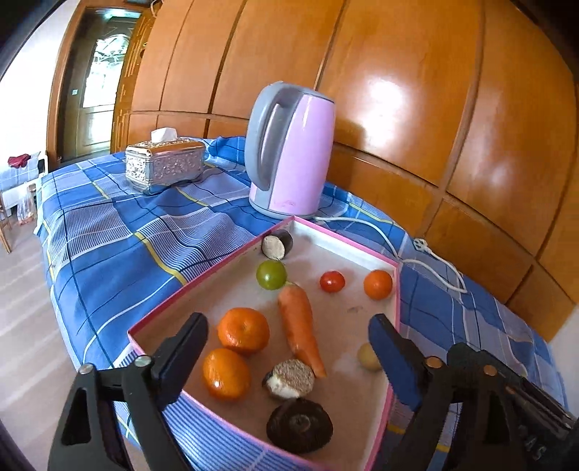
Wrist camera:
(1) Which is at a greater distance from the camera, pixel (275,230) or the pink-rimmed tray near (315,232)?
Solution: The pink-rimmed tray near (315,232)
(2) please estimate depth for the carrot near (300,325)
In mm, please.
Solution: ~183 millimetres
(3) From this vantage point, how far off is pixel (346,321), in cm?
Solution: ~23.1 centimetres
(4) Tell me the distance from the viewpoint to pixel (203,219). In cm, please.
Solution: ~35.2 centimetres
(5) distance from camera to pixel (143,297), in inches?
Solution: ~7.1 inches
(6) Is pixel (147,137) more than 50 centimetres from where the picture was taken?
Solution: Yes
